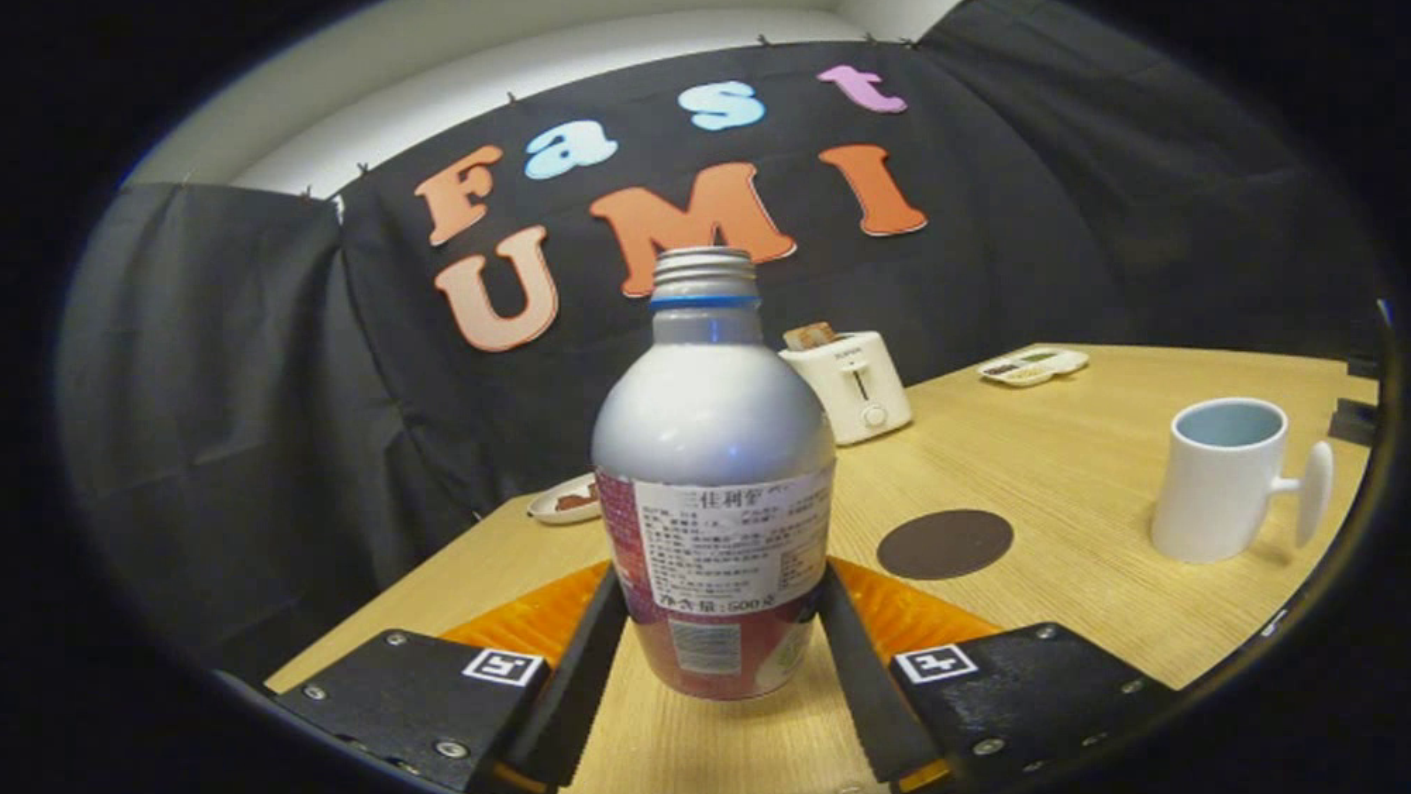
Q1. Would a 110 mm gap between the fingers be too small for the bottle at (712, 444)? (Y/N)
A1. N

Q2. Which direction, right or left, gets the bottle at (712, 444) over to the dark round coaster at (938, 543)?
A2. Right

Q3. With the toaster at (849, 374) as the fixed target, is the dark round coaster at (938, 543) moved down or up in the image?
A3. Up

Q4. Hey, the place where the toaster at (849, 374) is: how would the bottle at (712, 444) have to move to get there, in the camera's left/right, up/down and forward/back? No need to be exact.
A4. 164 mm to the right, then 51 mm up, then 417 mm forward

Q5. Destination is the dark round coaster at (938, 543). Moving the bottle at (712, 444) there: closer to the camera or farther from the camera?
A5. Farther

